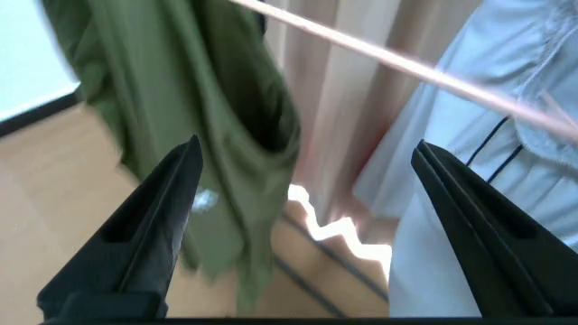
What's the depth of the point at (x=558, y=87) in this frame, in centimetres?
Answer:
33.2 centimetres.
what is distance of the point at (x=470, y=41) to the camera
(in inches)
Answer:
16.6 inches.
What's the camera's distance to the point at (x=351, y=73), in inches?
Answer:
26.5 inches.
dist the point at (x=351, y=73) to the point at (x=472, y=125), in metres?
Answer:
0.306 metres.
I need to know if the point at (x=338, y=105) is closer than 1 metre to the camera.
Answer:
Yep.
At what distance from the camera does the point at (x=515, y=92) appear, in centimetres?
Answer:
36.7 centimetres.
